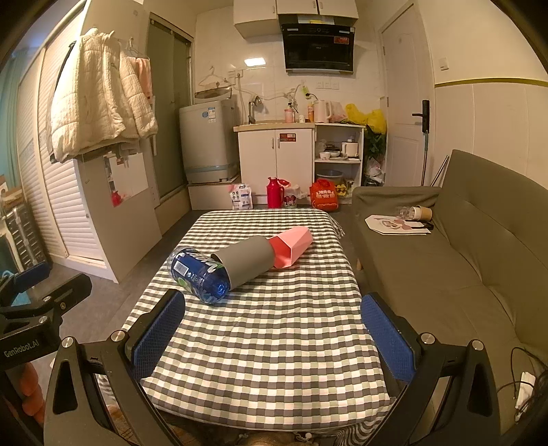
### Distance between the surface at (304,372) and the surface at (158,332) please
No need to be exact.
21 cm

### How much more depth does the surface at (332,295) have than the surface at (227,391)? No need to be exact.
14 cm

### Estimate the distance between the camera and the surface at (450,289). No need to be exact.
53 cm

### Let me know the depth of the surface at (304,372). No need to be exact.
22 cm

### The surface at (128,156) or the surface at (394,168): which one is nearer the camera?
The surface at (128,156)

